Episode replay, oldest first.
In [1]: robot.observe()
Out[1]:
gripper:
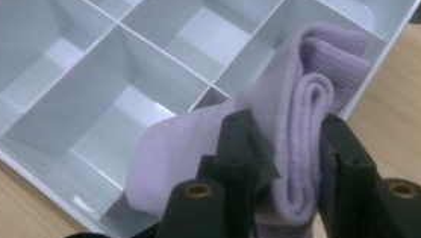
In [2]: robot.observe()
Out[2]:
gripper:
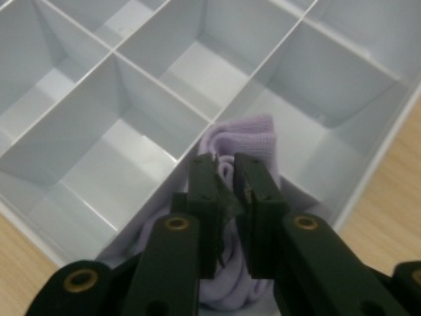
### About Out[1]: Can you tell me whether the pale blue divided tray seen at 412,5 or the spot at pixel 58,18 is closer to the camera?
The pale blue divided tray seen at 412,5

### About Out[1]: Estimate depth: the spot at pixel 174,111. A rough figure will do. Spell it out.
Twenty-two centimetres

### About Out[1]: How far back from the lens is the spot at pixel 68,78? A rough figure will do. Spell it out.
Seventeen centimetres

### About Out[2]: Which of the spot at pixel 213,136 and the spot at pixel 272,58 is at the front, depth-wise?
The spot at pixel 213,136

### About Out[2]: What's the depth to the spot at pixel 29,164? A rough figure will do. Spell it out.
Fourteen centimetres

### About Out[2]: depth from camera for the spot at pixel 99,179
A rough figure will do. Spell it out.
Seventeen centimetres

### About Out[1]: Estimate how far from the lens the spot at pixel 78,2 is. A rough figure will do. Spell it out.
Nineteen centimetres

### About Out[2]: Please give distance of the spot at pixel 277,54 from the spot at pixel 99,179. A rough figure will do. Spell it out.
Thirteen centimetres

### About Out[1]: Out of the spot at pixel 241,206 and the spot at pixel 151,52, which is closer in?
The spot at pixel 241,206

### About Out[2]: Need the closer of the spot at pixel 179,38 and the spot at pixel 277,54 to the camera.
The spot at pixel 277,54

